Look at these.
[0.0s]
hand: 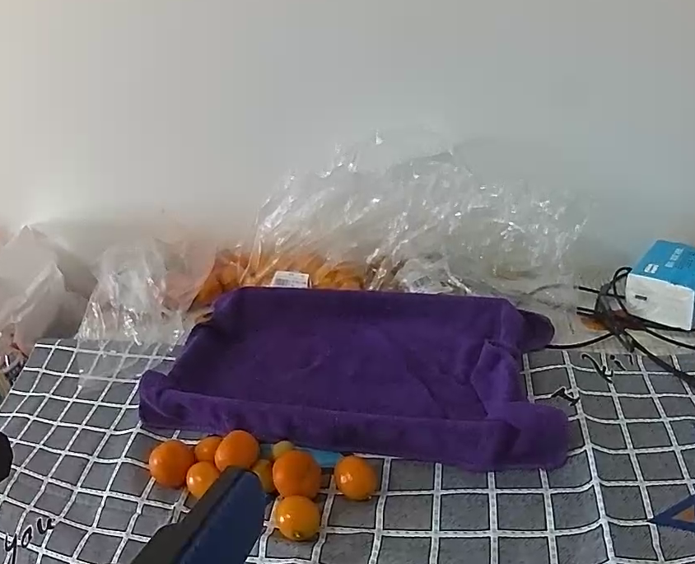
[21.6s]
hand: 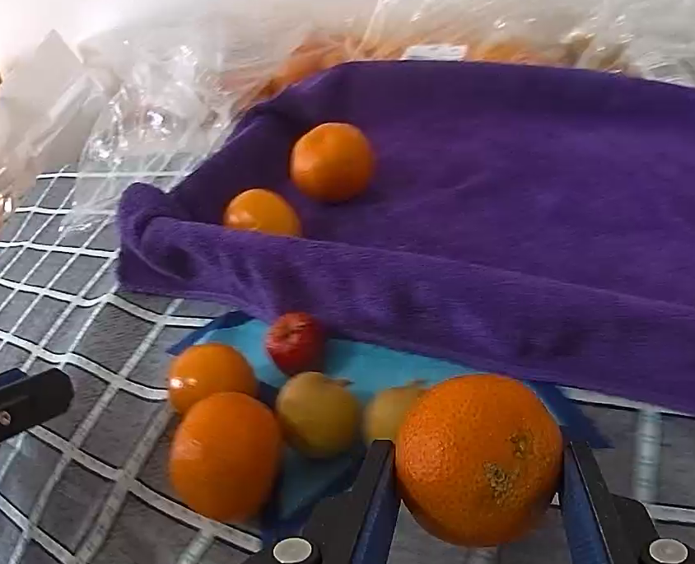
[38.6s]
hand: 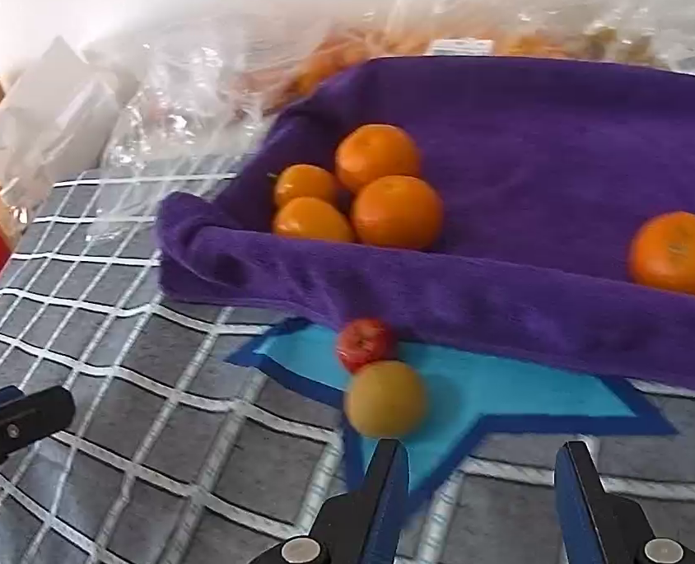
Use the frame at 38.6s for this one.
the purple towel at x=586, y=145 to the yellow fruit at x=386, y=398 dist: 19.7 centimetres.
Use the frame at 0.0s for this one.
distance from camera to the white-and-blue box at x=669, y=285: 49.7 centimetres.
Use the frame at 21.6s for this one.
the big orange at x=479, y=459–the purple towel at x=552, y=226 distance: 14.7 centimetres.
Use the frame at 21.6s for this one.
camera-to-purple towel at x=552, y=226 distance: 21.1 centimetres.
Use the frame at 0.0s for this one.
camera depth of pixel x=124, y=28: 65.1 centimetres.
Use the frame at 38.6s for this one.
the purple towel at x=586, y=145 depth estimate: 26.1 centimetres.
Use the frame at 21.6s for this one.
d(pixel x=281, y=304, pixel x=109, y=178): 25.7 centimetres.
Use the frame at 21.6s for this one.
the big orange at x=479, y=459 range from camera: 9.4 centimetres.
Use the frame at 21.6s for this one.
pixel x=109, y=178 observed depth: 37.0 centimetres.
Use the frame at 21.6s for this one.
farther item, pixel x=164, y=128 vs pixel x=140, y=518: Pixel x=164, y=128.
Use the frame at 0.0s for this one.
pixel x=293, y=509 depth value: 34.3 centimetres.
